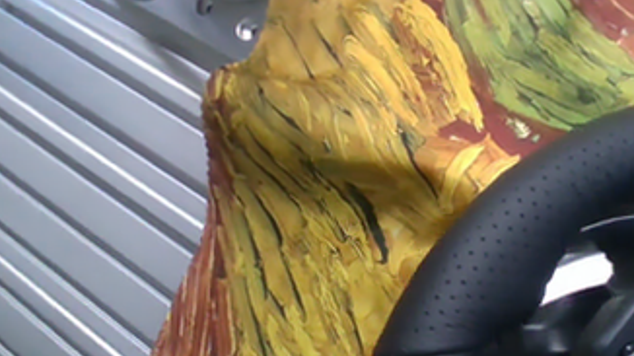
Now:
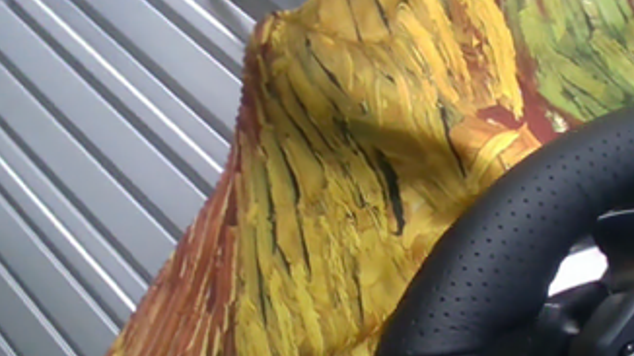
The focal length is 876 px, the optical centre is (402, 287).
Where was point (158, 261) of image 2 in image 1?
[157, 325]
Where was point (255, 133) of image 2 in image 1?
[228, 184]
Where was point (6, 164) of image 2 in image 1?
out of view
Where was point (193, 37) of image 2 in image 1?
[153, 98]
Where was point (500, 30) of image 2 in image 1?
[448, 44]
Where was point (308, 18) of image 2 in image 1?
[257, 67]
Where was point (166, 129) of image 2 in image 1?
[142, 193]
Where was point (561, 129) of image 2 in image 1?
[523, 134]
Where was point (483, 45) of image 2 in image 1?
[433, 63]
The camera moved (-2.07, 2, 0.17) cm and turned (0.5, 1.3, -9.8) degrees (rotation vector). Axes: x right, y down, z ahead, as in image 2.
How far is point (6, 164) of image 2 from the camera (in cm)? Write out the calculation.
In image 1: out of view, so can't triangulate
Depth ~ 76.0 cm
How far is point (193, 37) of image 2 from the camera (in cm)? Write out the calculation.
In image 1: (153, 98)
Lens distortion: small
Without the rotation = (153, 98) rotated by (-0.5, -1.3, 9.8) degrees = (167, 63)
Parallax in x = 167 - 193 = -26 px
Pixels from centre = 167 - 402 = -235 px
Depth = (focal length * move right - pixels from centre * move ahead) / parallax = (876 * (-2.07) - (-235) * 0.17) / (-26) = (-1813.32 - (-39.95)) / (-26) = -1773.37 / (-26) = 68.2 cm
